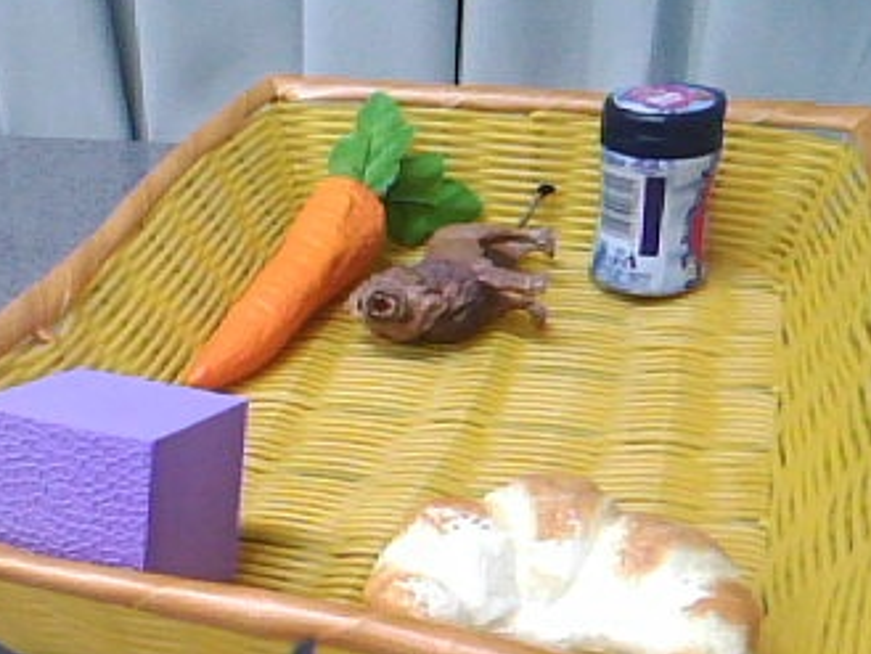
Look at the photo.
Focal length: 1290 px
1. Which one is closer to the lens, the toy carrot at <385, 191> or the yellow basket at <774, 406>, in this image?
yellow basket
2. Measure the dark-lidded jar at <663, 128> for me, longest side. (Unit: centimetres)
8.6
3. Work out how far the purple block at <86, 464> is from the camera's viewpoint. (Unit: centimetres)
33.9
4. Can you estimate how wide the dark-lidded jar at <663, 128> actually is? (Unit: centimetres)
4.2
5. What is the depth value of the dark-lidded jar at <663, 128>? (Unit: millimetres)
510
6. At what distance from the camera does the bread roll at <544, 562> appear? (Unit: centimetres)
33.3
